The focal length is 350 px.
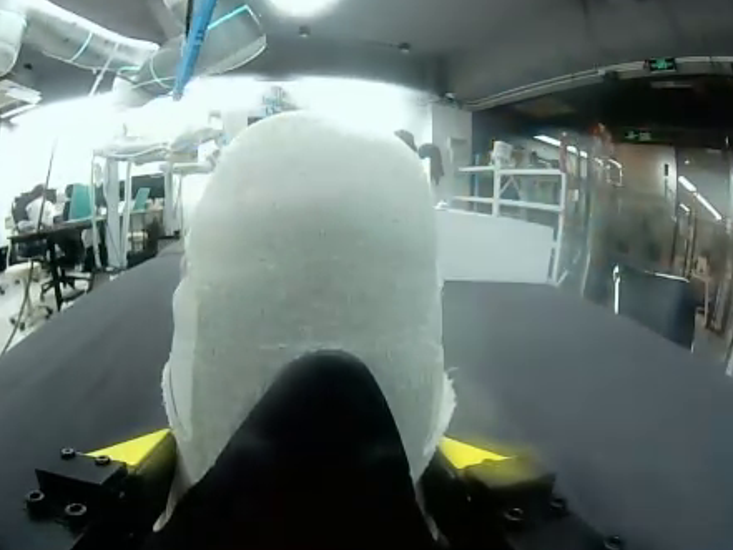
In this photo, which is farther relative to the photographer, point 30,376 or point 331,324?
point 30,376

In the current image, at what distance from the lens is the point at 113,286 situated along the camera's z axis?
345 millimetres

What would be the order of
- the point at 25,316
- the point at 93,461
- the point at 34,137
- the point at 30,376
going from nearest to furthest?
the point at 93,461 → the point at 30,376 → the point at 25,316 → the point at 34,137

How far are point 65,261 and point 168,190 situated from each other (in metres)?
1.491

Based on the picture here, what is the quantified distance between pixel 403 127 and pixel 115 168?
4071 millimetres

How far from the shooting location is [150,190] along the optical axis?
3.343 m

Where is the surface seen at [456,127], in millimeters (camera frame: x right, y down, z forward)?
(1453, -2281, 4988)

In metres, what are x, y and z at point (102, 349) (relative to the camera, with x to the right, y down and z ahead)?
(-0.182, 0.049, 0.190)

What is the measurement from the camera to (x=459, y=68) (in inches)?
170.00

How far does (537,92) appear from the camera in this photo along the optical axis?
3.657 metres

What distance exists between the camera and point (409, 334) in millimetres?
79

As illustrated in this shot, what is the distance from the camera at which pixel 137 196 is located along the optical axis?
10.021ft

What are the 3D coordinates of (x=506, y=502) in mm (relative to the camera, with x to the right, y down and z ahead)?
(35, 51, 65)

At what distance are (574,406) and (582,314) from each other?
0.264 metres

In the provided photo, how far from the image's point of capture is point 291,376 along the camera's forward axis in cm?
6.7

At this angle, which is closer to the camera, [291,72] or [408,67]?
[291,72]

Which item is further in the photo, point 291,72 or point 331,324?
point 291,72

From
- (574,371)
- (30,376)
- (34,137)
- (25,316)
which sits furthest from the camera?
(34,137)

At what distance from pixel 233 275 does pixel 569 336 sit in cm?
34.2

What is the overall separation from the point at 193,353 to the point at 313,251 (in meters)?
0.034

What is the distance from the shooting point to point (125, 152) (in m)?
1.489

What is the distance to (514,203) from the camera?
3.815 meters
